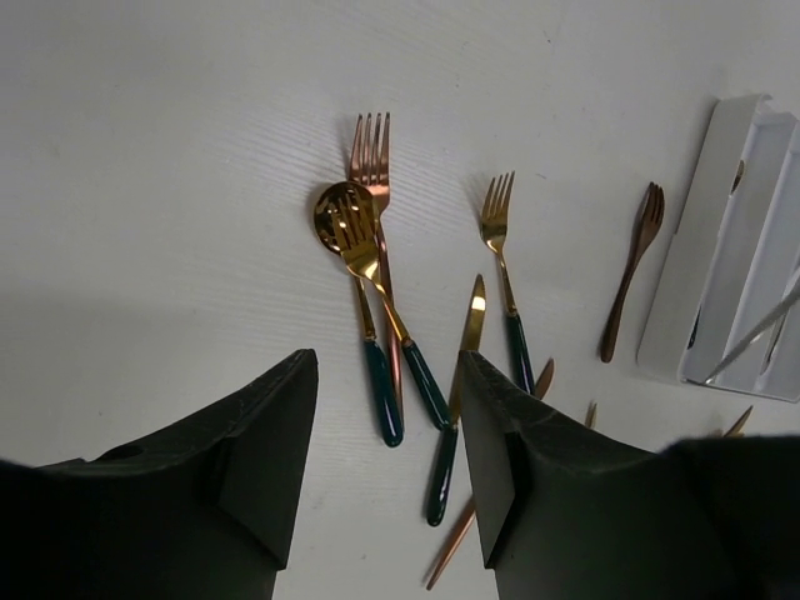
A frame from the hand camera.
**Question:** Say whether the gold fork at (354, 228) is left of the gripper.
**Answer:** Yes

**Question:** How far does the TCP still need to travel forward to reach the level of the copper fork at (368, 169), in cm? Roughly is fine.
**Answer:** 17 centimetres

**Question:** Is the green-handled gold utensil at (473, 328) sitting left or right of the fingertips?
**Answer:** Right

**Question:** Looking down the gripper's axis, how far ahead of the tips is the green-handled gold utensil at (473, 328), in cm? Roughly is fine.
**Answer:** 14 centimetres

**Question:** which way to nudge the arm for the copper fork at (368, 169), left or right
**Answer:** Left

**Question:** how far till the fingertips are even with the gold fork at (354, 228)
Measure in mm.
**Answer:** 139 millimetres

